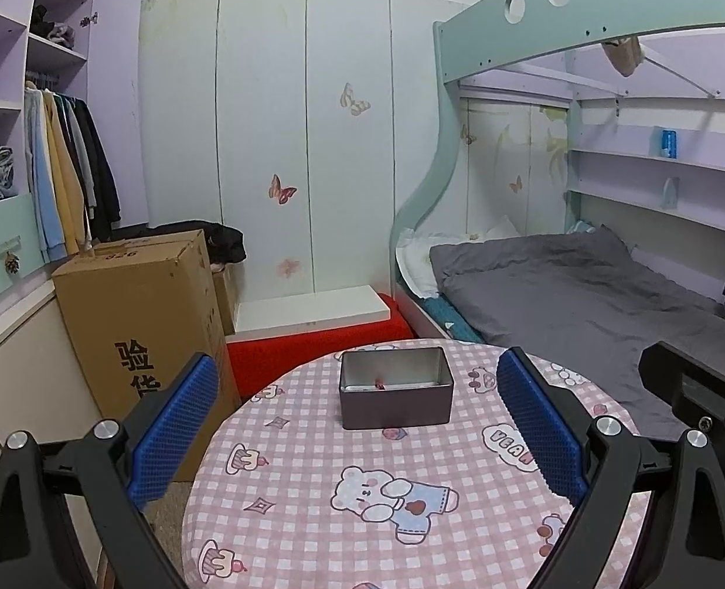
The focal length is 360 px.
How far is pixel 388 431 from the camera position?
45.0 centimetres

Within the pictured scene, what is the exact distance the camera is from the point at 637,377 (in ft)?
2.411

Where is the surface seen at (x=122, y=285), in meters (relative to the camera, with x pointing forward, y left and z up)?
(0.793, 0.622, 0.007)

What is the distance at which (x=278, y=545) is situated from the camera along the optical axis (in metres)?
0.289

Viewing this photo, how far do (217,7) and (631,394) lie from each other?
6.598 feet

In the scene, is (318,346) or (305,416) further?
(318,346)

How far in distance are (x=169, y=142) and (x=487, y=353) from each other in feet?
4.732

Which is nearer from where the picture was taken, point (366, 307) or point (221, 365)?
point (221, 365)

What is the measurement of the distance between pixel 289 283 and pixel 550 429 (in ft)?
5.365

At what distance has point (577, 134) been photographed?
169.8 centimetres

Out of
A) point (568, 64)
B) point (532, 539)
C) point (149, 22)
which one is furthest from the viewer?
point (568, 64)

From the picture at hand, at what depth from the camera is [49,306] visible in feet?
2.414

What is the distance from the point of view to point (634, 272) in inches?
50.64

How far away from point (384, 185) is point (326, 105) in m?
0.452

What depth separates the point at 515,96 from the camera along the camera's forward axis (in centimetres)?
155.6

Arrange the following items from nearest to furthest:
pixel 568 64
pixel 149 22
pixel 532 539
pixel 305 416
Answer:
pixel 532 539, pixel 305 416, pixel 149 22, pixel 568 64

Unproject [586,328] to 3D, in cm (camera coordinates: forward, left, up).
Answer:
(98.2, -70.0, -12.6)

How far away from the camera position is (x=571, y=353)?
2.946 ft

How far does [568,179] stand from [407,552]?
2154 millimetres

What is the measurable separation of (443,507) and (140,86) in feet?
5.618

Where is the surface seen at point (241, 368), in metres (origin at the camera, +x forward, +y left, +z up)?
(1.355, 0.471, -0.301)

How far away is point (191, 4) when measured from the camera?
1.060 metres

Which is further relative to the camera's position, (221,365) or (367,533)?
(221,365)
